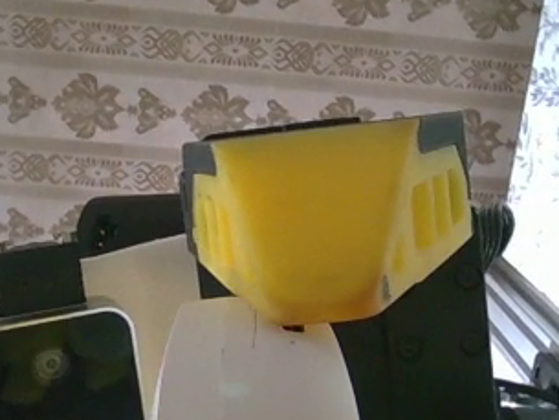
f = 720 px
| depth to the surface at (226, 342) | 9.6 cm. |
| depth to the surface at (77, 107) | 74.3 cm. |
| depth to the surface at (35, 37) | 72.1 cm. |
